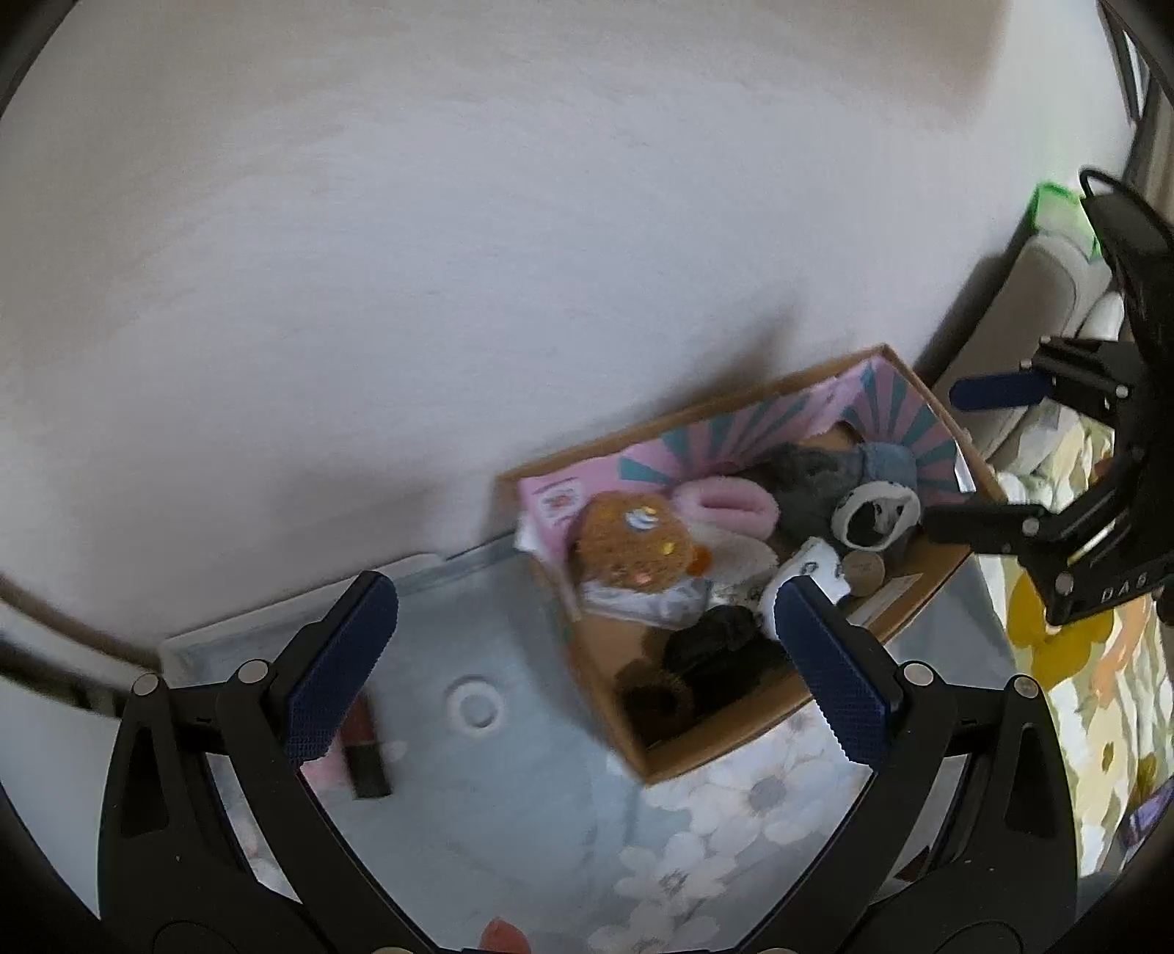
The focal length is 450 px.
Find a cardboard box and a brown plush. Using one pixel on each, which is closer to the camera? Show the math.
Cardboard box: pixel (870, 389), depth ≈ 34.9 cm
Brown plush: pixel (633, 544), depth ≈ 27.7 cm
Comparison: 27.7 < 34.9
Answer: brown plush
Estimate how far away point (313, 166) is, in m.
0.096
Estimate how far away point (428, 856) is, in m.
0.220
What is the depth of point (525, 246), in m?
0.158
